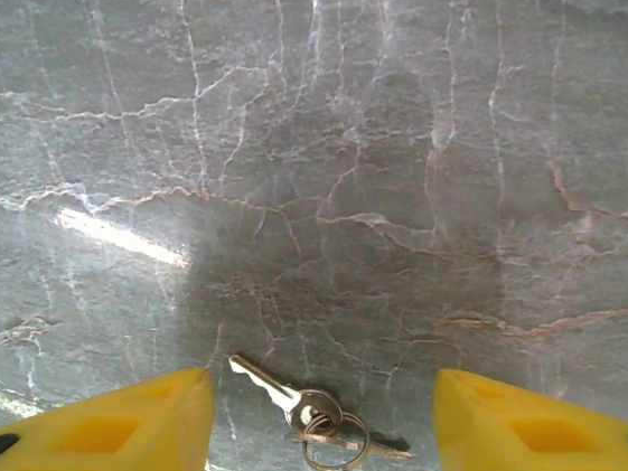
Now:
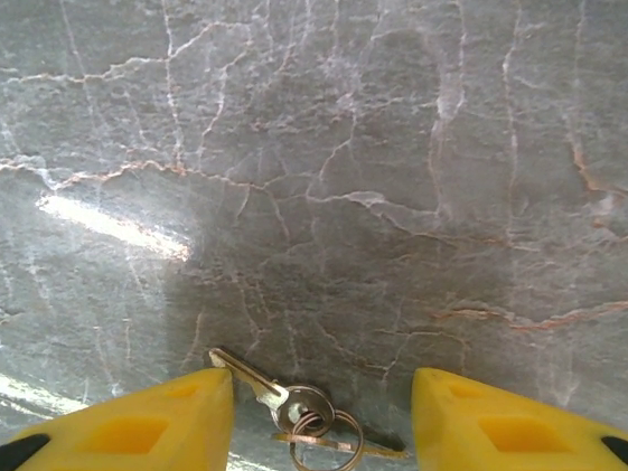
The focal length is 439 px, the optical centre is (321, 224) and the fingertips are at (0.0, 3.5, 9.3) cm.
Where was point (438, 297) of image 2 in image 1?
[436, 307]
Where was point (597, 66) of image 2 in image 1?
[572, 102]
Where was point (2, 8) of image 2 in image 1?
[54, 57]
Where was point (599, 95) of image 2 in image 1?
[575, 127]
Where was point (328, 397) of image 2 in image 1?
[336, 400]
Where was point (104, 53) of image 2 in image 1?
[139, 94]
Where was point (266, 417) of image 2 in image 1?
[280, 419]
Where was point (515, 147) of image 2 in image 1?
[502, 172]
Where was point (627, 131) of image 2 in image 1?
[601, 158]
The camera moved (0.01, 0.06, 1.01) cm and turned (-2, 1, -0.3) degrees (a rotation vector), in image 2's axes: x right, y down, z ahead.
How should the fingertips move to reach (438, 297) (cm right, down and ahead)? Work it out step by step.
Match in image 1: (436, 307)
Lens distortion: small
With the camera's turn undone = (436, 307) rotated by (2, -1, 0.3) degrees = (427, 291)
Shift in x = 427 - 438 = -11 px
Pixels from centre = 427 - 321 = 106 px
Depth = (focal length · move right - pixels from centre · move ahead) / shift = (439 · 0.01 - 106 · 1.01) / (-11) = (4.39 - 107.06) / (-11) = -102.67 / (-11) = 9.3 cm
Right of the camera = (x - centre x) · depth / focal length = (438 - 321) · 9.3 / 439 = 2.5 cm
Down from the camera = (y - centre y) · depth / focal length = (297 - 224) · 9.3 / 439 = 1.5 cm
Offset = (right, down, depth) - fingertips = (2.5, 1.5, 9.3) - (0.0, 3.5, 9.3) = (2.5, -2.0, 0.0) cm
Would closing now pinch that exact spot? maybe
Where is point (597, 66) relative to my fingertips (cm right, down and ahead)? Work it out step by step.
Match in image 1: (572, 102)
Lens distortion: small
With the camera's turn undone = (572, 102) rotated by (2, -1, 0.3) degrees = (565, 88)
Shift in x = 565 - 597 = -32 px
Pixels from centre = 565 - 321 = 244 px
Depth = (focal length · move right - pixels from centre · move ahead) / shift = (439 · 0.01 - 244 · 1.01) / (-32) = (4.39 - 246.44) / (-32) = -242.05 / (-32) = 7.6 cm
Right of the camera = (x - centre x) · depth / focal length = (597 - 321) · 7.6 / 439 = 4.8 cm
Down from the camera = (y - centre y) · depth / focal length = (66 - 224) · 7.6 / 439 = -2.7 cm
Offset = (right, down, depth) - fingertips = (4.8, -2.7, 7.6) - (0.0, 3.5, 9.3) = (4.8, -6.2, -1.7) cm
Would closing now pinch that exact spot? no
